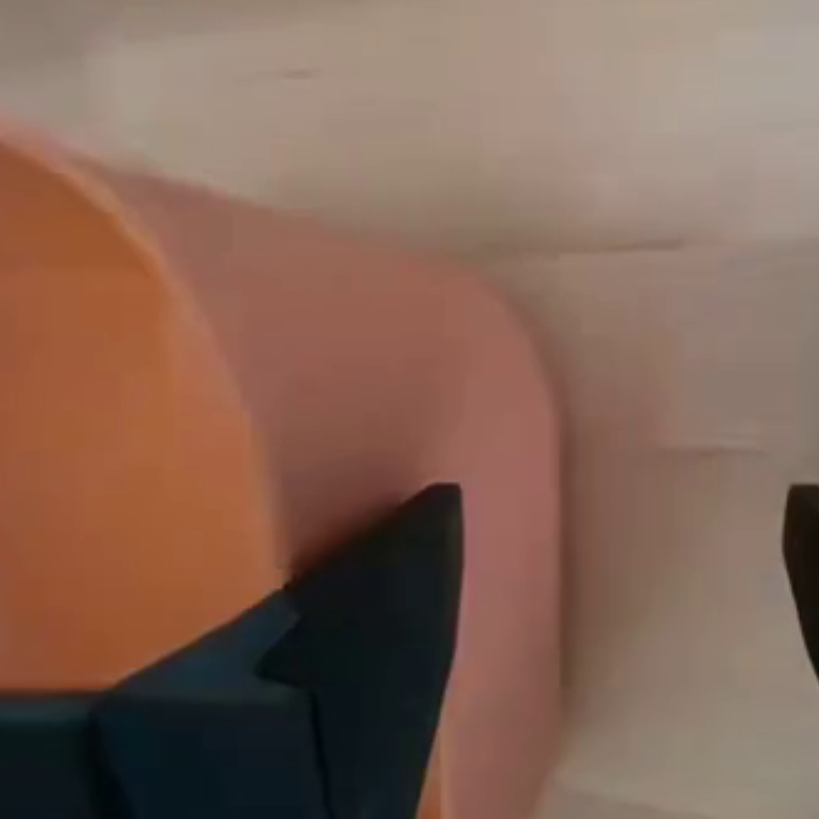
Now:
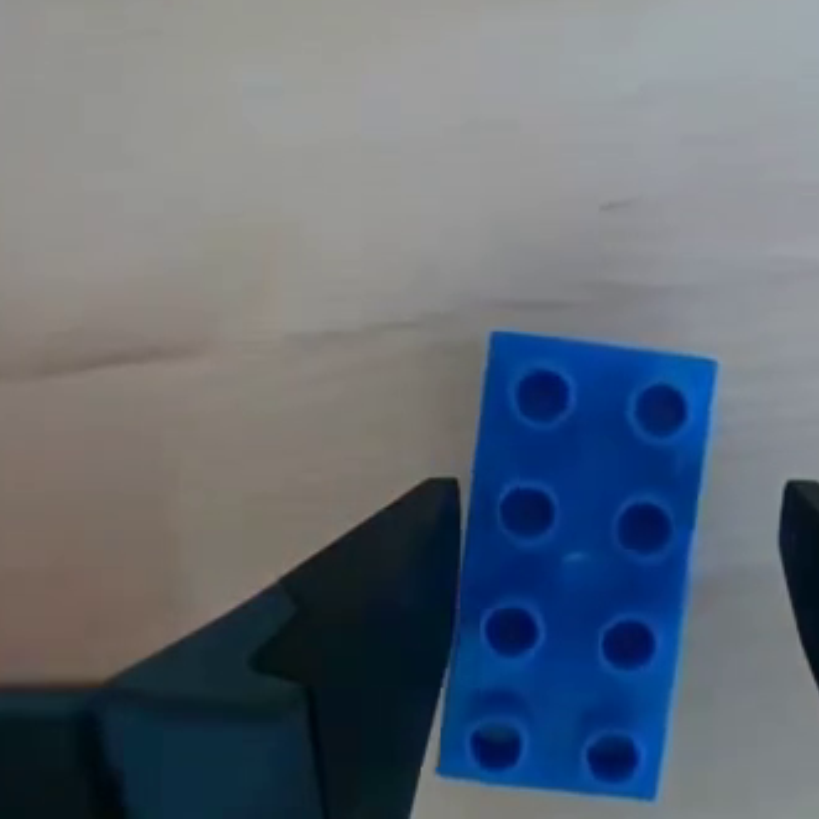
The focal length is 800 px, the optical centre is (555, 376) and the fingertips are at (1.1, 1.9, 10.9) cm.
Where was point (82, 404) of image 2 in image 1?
[626, 272]
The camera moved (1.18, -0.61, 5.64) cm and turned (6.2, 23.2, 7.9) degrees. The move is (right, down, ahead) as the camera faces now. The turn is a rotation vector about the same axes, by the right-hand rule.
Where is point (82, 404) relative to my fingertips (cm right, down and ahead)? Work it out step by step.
In image 1: (626, 272)
Lens distortion: small
Corrected for the turn = (626, 272) rotated by (-6.2, -23.2, -7.9) degrees = (285, 371)
Disparity in x = 285 − 82 = 203 px
Pixels from centre = 285 − 555 = -270 px
Depth = (focal length × move right − pixels from centre × move ahead) / disparity = (800 × 1.18 − (-270) × 5.64) / 203 = (944 − (-1522.8)) / 203 = 2466.8 / 203 = 12.2 cm
Right of the camera = (x − centre x) × depth / focal length = (82 − 555) × 12.2 / 800 = -7.2 cm
Down from the camera = (y − centre y) × depth / focal length = (404 − 376) × 12.2 / 800 = 0.4 cm
Offset = (right, down, depth) − fingertips = (-7.2, 0.4, 12.2) − (1.1, 1.9, 10.9) = (-8.3, -1.5, 1.3) cm
Between the fingers? no
